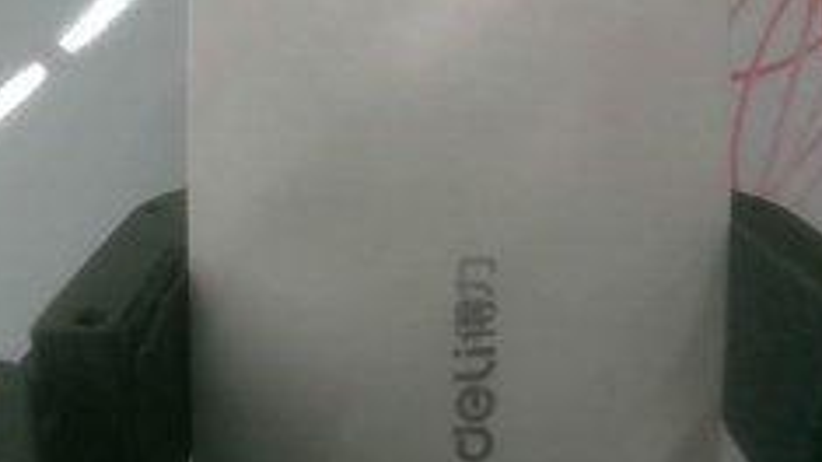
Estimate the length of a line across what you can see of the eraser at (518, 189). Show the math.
Actual size ≈ 6.0 cm
Edge pixels: (190, 189), (725, 189)
Apparent size = 725 - 190 = 535 px
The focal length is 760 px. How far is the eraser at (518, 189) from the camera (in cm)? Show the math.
Distance = focal length * actual size / apparent size = 760 * 6.0 / 535 = 8.5 cm
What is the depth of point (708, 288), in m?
0.087
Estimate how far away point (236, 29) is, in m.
0.083
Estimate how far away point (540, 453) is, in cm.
8.4
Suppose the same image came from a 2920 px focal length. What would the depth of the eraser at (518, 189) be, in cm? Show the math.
Distance = focal length * actual size / apparent size = 2920 * 6.0 / 535 = 32.7 cm
